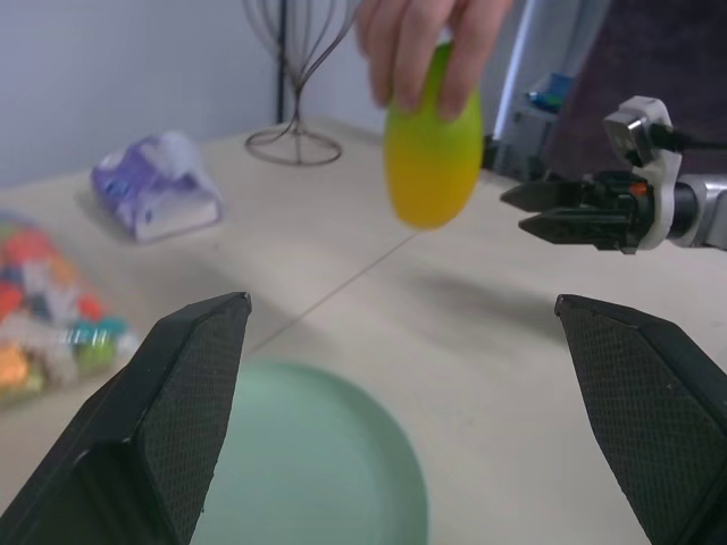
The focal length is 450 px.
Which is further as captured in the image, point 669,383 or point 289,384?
point 289,384

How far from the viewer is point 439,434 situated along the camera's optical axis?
0.966 ft

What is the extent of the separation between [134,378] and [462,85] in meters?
0.223

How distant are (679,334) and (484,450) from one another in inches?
9.52

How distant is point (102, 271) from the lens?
396 millimetres

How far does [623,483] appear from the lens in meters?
0.077

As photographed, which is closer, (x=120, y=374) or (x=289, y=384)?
(x=120, y=374)

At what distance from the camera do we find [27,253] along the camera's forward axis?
1.003 feet

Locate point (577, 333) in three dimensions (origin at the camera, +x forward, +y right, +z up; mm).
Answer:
(88, 42, -12)

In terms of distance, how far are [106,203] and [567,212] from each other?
44.0cm

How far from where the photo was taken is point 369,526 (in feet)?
0.781

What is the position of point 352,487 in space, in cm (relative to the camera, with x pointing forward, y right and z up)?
(25.6, -0.7, -12.5)

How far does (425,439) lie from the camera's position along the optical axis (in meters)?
0.290

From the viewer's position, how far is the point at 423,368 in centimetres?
34.6

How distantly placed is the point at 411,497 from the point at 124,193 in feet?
1.301

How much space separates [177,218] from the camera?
45.3cm

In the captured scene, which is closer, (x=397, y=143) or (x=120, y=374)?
(x=120, y=374)
